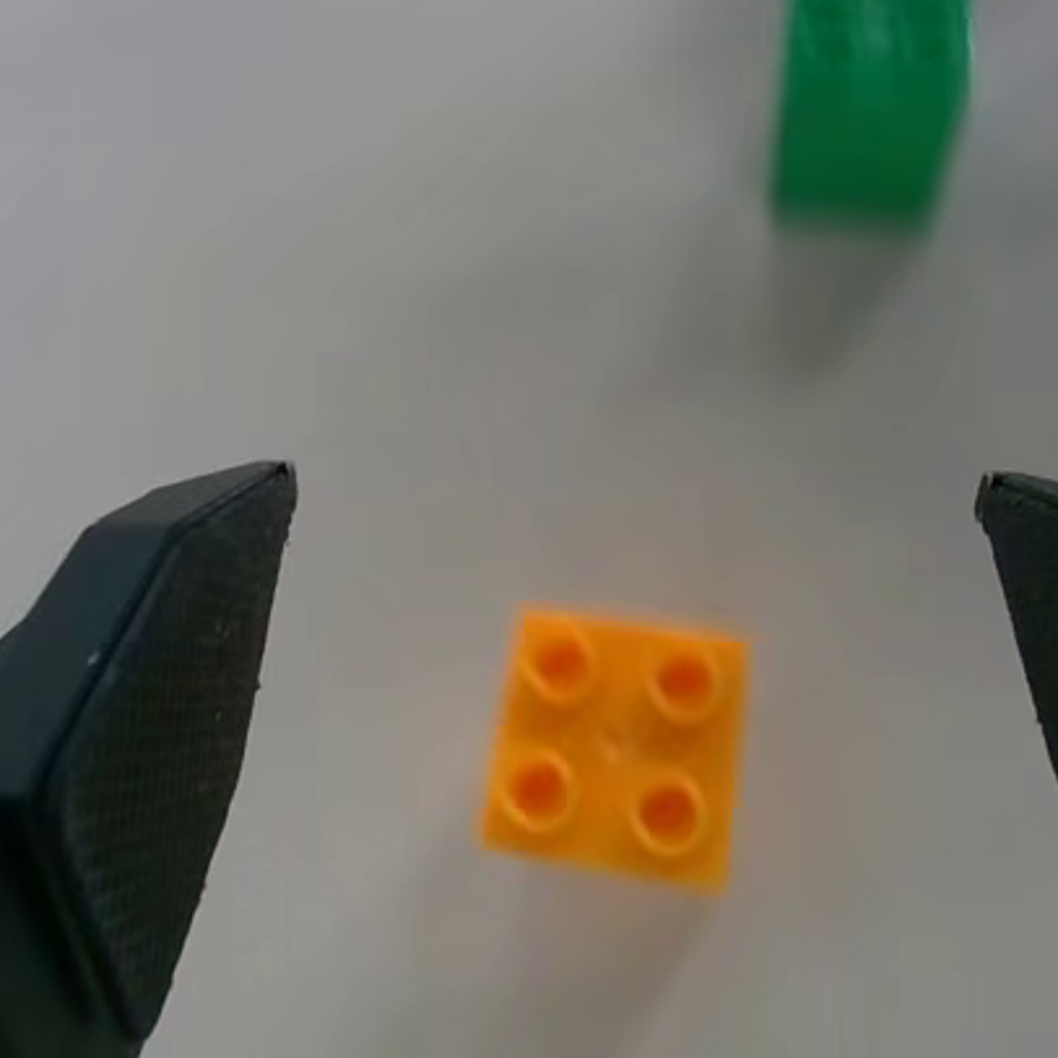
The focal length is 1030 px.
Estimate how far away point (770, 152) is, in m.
0.196
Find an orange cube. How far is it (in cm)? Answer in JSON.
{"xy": [617, 749], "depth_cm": 13.6}
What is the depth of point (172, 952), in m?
0.072
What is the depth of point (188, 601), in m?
0.074
